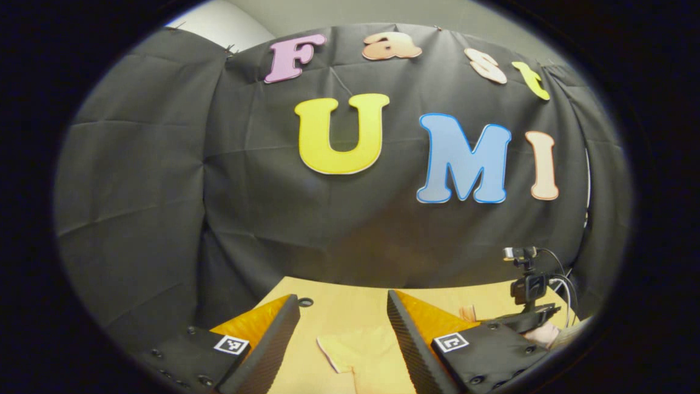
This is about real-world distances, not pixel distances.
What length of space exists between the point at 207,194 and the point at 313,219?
56.1 cm

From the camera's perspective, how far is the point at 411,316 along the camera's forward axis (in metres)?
0.093

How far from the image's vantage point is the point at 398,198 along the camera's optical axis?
0.635 meters

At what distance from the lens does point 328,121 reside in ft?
2.144

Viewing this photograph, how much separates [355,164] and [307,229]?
31.3cm

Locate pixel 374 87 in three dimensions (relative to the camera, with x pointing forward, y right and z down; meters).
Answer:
(0.628, 0.097, -0.473)

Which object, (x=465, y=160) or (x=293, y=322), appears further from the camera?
(x=465, y=160)

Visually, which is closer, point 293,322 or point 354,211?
point 293,322

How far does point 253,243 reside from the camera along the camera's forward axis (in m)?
0.725

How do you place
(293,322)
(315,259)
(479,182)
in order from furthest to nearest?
(315,259) → (479,182) → (293,322)

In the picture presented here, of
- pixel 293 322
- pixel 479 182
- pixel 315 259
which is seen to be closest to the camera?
pixel 293 322

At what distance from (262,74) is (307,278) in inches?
42.79

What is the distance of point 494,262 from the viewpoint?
590 mm

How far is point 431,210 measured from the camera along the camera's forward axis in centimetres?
61.7

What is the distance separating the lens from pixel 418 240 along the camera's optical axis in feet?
2.087

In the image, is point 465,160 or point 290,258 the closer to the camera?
point 465,160

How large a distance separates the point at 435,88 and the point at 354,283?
922 mm

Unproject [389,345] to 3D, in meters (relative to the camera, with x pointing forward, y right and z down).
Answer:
(0.356, 0.111, 0.432)

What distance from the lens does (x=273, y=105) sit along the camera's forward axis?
686 millimetres

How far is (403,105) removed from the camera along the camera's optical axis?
2.020 ft

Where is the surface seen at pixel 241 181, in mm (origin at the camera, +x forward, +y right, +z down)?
(712, -448, -81)

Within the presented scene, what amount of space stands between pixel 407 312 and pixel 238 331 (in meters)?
0.103

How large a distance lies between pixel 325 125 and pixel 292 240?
501mm
